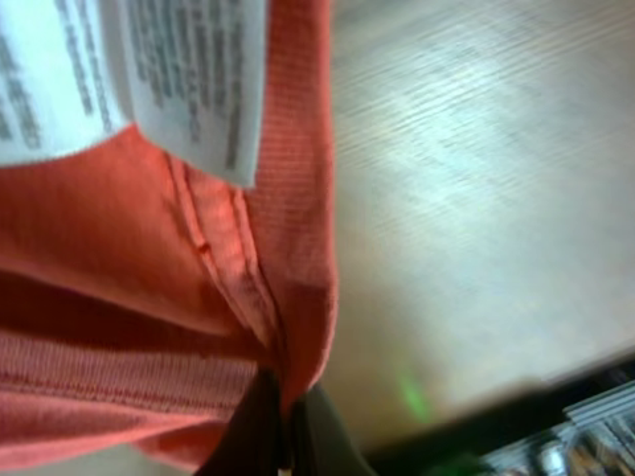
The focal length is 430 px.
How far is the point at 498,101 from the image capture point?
15.2 cm

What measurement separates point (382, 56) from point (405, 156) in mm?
38

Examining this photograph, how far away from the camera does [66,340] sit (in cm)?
15.0

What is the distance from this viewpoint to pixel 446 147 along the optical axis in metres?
0.16

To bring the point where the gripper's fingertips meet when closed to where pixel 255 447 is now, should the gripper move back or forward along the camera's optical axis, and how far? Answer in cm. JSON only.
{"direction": "back", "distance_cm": 3.4}

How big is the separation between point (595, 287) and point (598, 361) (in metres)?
0.11

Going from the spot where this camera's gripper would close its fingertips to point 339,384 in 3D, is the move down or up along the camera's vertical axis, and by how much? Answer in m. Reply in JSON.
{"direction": "down", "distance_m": 0.049}

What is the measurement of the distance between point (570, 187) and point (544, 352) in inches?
5.82

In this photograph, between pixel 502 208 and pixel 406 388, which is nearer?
pixel 502 208

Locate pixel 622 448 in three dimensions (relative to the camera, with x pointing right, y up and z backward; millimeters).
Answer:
(245, -170, -364)

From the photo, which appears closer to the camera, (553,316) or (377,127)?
(377,127)

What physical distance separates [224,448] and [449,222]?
14.7cm

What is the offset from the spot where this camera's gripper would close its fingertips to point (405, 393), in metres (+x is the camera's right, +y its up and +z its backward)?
(0.063, -0.065, -0.185)

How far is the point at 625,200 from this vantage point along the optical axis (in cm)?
21.2

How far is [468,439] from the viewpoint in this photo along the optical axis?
34.7 cm

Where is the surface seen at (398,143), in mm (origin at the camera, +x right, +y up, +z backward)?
(28, 33, -151)

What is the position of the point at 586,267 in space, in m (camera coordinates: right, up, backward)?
(0.144, -0.016, -0.242)

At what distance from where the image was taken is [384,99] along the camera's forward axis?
138mm

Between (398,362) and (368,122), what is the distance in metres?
0.16

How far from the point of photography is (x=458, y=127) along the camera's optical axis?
0.15m

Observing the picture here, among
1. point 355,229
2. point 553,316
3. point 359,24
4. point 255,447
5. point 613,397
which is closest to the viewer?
point 255,447

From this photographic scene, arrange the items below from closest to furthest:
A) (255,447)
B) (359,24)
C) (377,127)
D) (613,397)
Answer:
(255,447) → (359,24) → (377,127) → (613,397)

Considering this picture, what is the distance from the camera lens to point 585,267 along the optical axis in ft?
0.79

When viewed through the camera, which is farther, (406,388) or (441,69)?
(406,388)

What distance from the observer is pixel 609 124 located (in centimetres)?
17.6

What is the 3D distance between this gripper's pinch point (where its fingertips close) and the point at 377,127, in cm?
9.1

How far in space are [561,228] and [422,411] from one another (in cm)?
16.3
